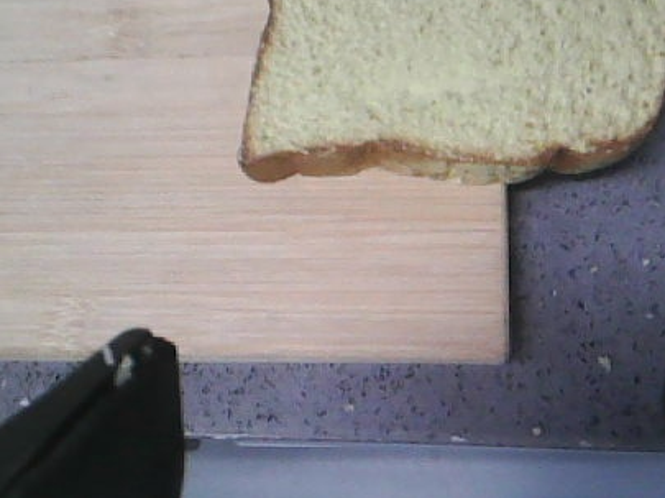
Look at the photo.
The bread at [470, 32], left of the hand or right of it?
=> right
